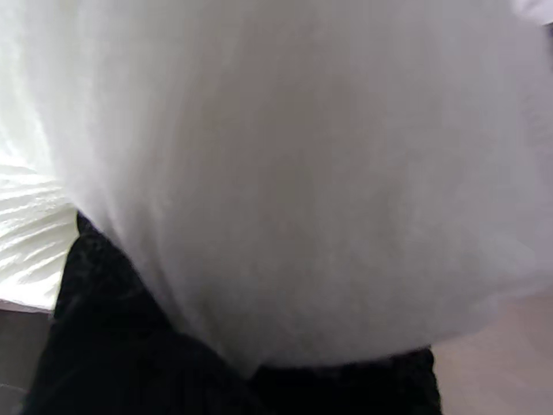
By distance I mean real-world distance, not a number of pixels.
- distance between the point at (18, 369) and the point at (534, 340): 911 mm
- distance between the point at (4, 369) and the point at (534, 372): 952 mm
- distance between the point at (39, 336) and the point at (539, 385): 854 mm
- sensor-to-point at (534, 372) distance: 298 mm
- the point at (534, 340) depth value: 304 mm
- farther one between the point at (545, 294) and the point at (4, 369): the point at (4, 369)
